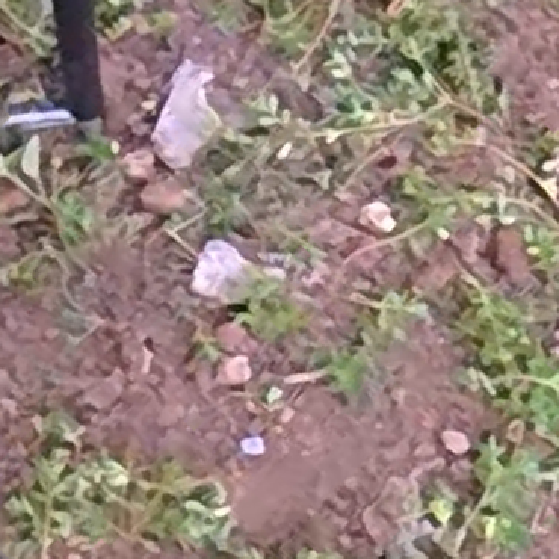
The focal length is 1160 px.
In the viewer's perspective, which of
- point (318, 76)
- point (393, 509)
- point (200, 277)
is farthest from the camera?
point (318, 76)

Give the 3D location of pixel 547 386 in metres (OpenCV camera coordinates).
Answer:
(0.163, 0.065, 0.712)

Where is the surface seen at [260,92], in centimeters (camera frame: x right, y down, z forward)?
(-1.3, -12.9, 81.4)

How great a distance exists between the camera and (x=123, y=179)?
2.623ft

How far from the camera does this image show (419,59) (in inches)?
32.70

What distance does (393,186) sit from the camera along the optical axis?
79.1cm

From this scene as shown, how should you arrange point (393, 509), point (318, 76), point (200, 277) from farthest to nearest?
point (318, 76)
point (200, 277)
point (393, 509)

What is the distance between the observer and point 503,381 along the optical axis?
0.723m

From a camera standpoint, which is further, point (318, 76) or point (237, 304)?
point (318, 76)

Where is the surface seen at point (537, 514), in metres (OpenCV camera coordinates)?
(0.152, 0.139, 0.688)

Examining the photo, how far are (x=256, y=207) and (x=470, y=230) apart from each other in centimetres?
14.1

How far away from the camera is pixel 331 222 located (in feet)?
2.488

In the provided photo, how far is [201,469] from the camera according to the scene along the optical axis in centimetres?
70.4

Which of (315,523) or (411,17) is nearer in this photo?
(315,523)

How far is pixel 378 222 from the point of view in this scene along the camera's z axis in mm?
770

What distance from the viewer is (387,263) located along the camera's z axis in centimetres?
75.9

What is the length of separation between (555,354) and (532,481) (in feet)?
0.287

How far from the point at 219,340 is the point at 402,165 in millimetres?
181

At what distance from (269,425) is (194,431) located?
47 millimetres

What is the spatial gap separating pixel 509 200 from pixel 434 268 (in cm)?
7.6

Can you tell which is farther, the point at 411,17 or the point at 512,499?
the point at 411,17

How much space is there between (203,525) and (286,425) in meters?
0.083

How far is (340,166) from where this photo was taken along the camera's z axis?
79.0cm
